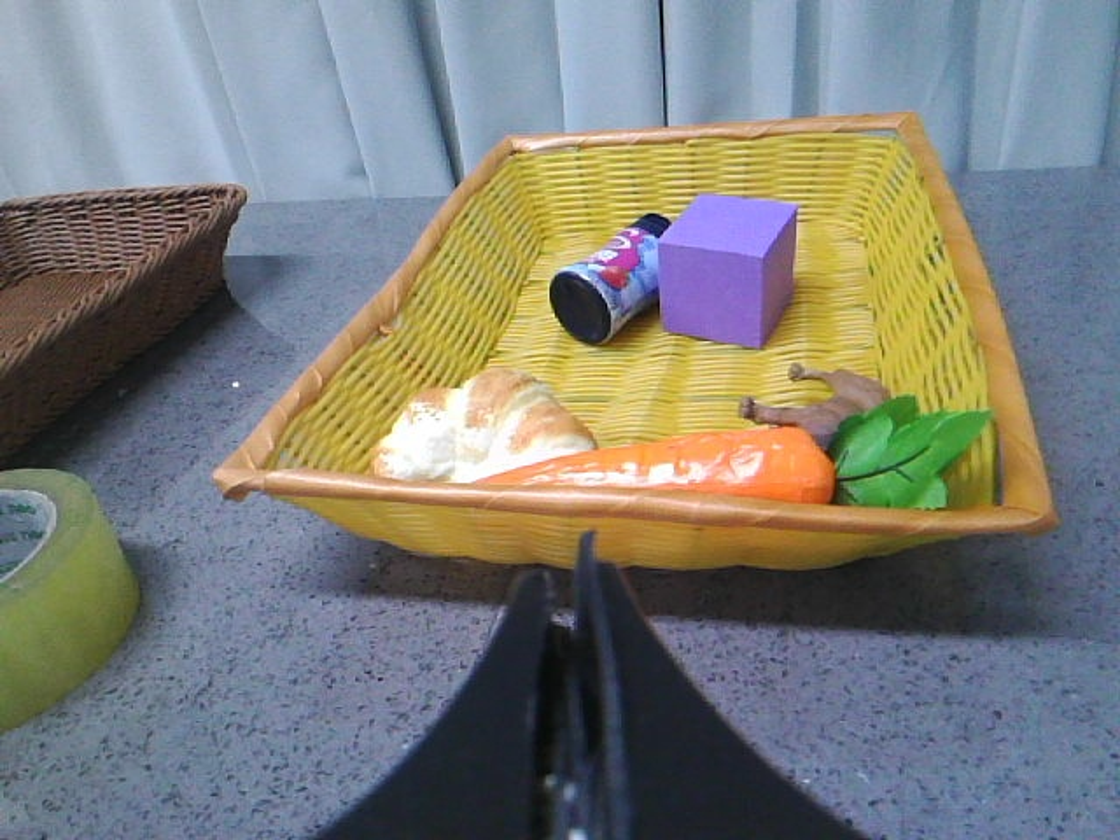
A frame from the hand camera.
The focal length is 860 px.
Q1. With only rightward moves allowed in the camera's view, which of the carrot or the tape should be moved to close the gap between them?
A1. The tape.

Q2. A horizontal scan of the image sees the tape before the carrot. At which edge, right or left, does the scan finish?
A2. Right.

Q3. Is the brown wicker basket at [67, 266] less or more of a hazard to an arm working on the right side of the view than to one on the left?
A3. Less.

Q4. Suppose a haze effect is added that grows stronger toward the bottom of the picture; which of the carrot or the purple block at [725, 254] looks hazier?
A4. The carrot.

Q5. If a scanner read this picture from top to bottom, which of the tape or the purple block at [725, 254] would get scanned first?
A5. The purple block.

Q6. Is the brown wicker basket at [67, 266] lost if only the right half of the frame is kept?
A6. Yes.

